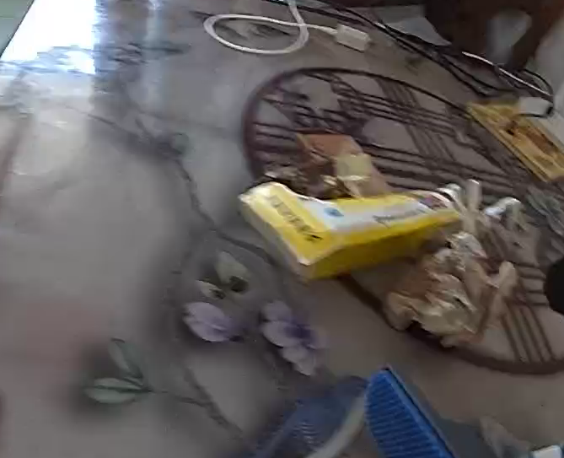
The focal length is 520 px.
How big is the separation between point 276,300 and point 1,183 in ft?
0.666

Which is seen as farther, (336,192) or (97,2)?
(97,2)

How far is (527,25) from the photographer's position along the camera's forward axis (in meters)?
0.910

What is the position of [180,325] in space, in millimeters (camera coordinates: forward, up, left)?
(289, -55, 57)

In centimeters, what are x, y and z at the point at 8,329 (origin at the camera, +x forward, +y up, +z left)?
(24.6, -5.5, 14.4)

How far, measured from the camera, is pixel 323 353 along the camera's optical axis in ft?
1.012

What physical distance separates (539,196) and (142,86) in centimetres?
46.1

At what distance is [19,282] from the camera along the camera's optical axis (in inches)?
10.63

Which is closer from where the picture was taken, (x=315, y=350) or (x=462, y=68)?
(x=315, y=350)

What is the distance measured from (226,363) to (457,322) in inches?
5.77

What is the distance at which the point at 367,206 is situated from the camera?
0.337 m

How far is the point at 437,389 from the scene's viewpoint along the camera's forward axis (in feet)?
1.037

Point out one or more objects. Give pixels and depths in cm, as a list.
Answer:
- yellow box (348, 228): 31.1 cm
- table among crumpled wrappers (524, 315): 40.1 cm

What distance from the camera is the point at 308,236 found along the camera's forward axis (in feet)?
0.992

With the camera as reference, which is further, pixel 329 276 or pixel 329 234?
pixel 329 276

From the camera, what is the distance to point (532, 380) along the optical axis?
13.80 inches

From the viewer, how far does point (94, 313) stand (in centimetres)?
27.4

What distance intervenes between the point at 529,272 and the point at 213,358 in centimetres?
32.1
